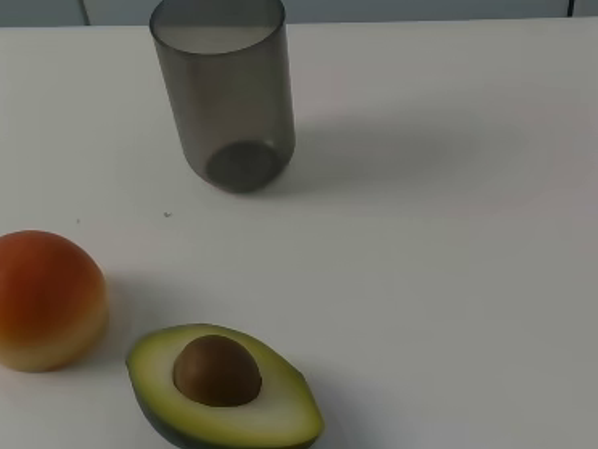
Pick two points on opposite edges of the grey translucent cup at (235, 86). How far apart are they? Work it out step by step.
Real span ≈ 6.5 cm
Edge pixels: (168, 92), (288, 82)
Span in the image = √((288 − 168)² + (92 − 82)²) = 120 px
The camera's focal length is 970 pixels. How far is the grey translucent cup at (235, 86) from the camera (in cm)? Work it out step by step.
Distance from the camera = focal length × real span / span in the image = 970 × 6.5 / 120 = 52.5 cm
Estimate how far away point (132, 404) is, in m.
0.459
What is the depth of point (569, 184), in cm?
55.2
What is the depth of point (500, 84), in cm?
62.1
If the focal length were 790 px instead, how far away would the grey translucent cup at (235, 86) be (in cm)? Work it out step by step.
Distance from the camera = focal length × real span / span in the image = 790 × 6.5 / 120 = 42.8 cm
